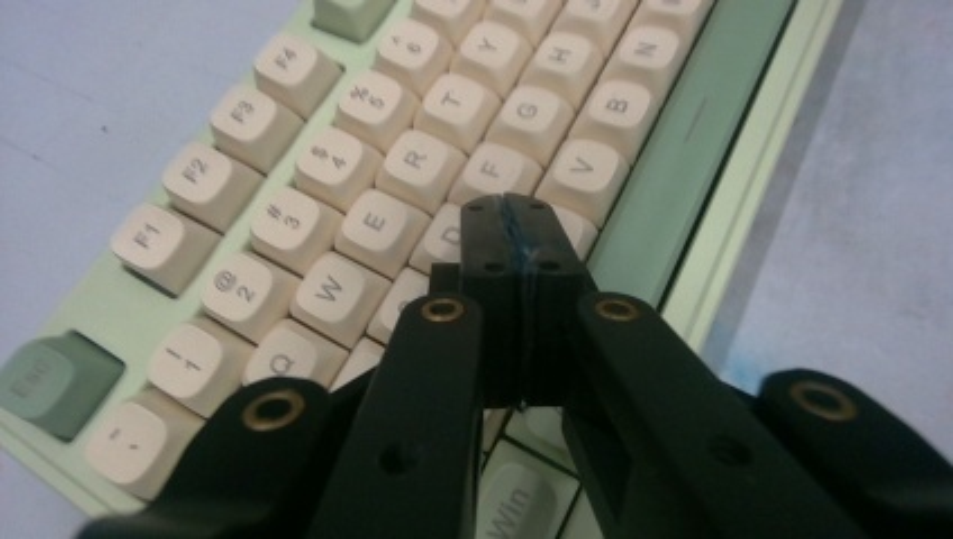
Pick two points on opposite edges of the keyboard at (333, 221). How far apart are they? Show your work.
Real size ≈ 19.5 cm
Edge pixels: (63, 301), (805, 84)
Apparent size = √((805 − 63)² + (301 − 84)²) = 773 px
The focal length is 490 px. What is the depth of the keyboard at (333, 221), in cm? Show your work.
Distance = focal length × real size ÷ apparent size = 490 × 19.5 ÷ 773 = 12.4 cm
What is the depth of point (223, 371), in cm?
10.5
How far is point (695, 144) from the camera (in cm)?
11.1
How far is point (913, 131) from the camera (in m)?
0.134
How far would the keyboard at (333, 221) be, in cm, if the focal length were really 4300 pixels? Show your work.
Distance = focal length × real size ÷ apparent size = 4300 × 19.5 ÷ 773 = 108.5 cm
